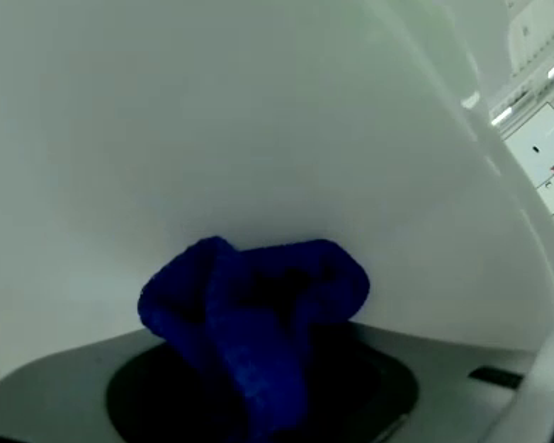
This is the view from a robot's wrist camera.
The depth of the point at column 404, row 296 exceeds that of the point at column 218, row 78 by 36 mm.
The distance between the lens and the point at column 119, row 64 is 69 mm.
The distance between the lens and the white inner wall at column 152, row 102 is 76 mm.
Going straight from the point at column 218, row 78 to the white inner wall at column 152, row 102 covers 31 mm.
